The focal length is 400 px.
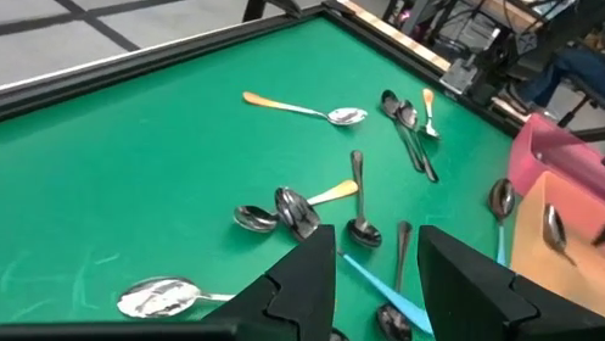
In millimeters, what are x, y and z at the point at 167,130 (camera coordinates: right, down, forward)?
(-141, -42, 431)

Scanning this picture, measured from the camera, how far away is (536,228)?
0.440m

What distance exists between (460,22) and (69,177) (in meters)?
3.174

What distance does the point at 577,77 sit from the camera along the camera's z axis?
2.127 meters

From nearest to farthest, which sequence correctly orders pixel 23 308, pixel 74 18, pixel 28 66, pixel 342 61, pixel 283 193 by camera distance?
pixel 23 308 < pixel 283 193 < pixel 342 61 < pixel 28 66 < pixel 74 18

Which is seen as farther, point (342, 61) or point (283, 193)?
point (342, 61)

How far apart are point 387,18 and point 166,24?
1392mm

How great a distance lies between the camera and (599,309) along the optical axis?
401mm

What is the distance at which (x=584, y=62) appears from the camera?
2.082m

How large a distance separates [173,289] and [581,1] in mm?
679

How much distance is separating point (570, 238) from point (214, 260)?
1.666 feet

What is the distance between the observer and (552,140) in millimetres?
677

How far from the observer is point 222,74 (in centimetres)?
53.9

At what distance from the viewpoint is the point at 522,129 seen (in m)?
0.677

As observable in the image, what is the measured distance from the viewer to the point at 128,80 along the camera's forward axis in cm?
46.8

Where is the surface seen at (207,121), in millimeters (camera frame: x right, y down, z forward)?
(-107, -56, 464)

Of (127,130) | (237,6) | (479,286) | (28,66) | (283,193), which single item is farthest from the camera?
(237,6)

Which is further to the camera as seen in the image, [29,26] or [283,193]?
[29,26]

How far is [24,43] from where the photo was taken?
1.678 meters

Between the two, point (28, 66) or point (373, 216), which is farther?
point (28, 66)

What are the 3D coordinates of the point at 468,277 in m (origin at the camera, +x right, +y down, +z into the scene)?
(0.031, 0.020, 0.071)

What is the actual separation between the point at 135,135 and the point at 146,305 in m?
0.185

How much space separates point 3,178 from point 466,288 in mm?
376
